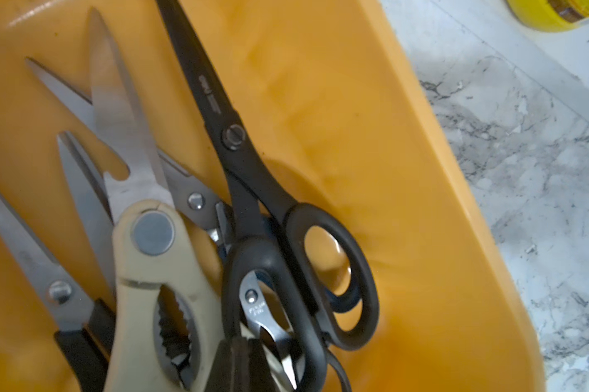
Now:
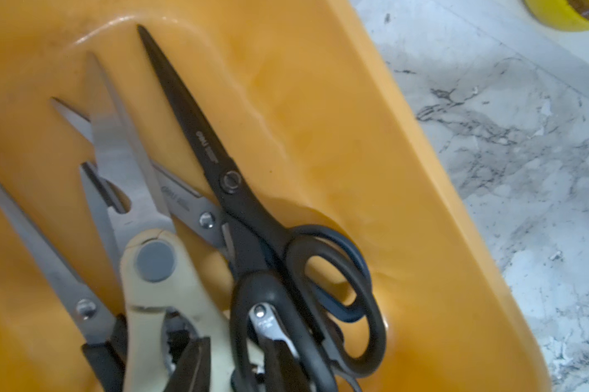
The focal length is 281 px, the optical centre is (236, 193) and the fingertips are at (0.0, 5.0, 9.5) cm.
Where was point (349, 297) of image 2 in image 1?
[340, 285]
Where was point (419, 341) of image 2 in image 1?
[408, 328]
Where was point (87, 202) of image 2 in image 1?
[65, 175]
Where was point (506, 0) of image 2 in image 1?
out of view
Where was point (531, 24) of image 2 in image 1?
[512, 23]
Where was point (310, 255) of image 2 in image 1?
[312, 224]
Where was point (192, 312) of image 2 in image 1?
[188, 291]
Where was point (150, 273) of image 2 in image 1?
[147, 245]
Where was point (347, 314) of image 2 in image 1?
[338, 303]
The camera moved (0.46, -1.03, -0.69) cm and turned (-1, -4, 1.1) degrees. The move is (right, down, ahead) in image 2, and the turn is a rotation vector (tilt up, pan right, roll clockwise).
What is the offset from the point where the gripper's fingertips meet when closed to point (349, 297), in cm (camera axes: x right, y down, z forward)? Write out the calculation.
Same point in image 1: (340, 285)
Lens distortion: small, but non-square pixels can throw off triangulation
Estimated depth ~ 14.0 cm
Right of the camera ~ 5.6 cm
Down from the camera ~ 4.8 cm
From the fingertips = (right, down, depth) - fingertips = (5.6, 4.8, 14.0) - (0.0, 5.0, 9.5) = (5.6, -0.2, 4.5) cm
Would the fingertips close on that exact spot? no
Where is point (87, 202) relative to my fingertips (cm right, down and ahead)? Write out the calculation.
Same point in image 1: (65, 175)
Lens distortion: small
With the camera's turn undone = (65, 175) rotated by (1, 4, -1.1) degrees = (90, 174)
Disparity in y = 174 - 202 = -28 px
Pixels from centre = 174 - 193 = -19 px
Depth = (focal length * move down - pixels from centre * move ahead) / disparity = (281 * (-1.03) - (-19) * (-0.69)) / (-28) = (-289.43 - 13.11) / (-28) = -302.54 / (-28) = 10.8 cm
Right of the camera = (x - centre x) * depth / focal length = (87 - 236) * 10.8 / 281 = -5.7 cm
Down from the camera = (y - centre y) * depth / focal length = (202 - 193) * 10.8 / 281 = 0.3 cm
From the fingertips = (right, down, depth) - fingertips = (-5.7, 0.3, 10.8) - (0.0, 5.0, 9.5) = (-5.7, -4.7, 1.3) cm
Would the fingertips close on that exact spot? no
